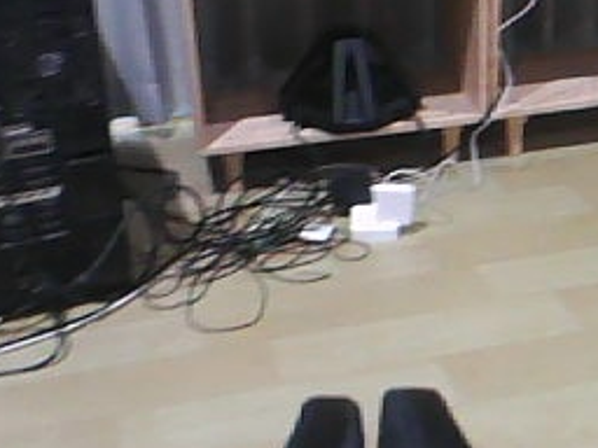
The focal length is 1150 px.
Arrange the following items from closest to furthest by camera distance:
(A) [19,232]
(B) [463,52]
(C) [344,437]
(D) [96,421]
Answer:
(C) [344,437], (D) [96,421], (A) [19,232], (B) [463,52]

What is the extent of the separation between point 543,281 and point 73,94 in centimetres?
81.5

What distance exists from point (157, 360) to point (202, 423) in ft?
0.591

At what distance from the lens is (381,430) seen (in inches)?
4.23

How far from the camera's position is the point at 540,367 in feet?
5.548

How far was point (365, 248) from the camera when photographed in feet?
6.710

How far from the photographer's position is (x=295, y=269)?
199.3cm

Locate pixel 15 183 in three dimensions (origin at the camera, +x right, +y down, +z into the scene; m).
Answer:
(-0.436, -0.064, 1.813)

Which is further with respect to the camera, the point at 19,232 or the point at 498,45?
the point at 498,45

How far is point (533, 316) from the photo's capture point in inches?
71.46

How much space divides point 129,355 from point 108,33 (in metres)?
0.914

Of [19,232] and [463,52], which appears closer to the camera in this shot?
[19,232]

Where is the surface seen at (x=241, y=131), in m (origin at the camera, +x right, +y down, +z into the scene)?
(-0.111, -0.180, 2.258)

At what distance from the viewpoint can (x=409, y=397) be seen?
4.43 inches

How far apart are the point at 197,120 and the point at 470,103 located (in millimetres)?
553

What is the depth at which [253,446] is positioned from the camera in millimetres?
1584

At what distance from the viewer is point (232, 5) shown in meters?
2.434

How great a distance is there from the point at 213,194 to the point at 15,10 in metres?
0.672

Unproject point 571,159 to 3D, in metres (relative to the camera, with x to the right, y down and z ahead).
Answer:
(0.551, -0.130, 2.308)

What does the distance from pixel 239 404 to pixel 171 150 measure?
910 millimetres

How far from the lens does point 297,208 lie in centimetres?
216.4

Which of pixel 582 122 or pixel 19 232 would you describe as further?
pixel 582 122

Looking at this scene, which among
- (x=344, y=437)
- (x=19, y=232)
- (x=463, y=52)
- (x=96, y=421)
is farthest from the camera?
(x=463, y=52)
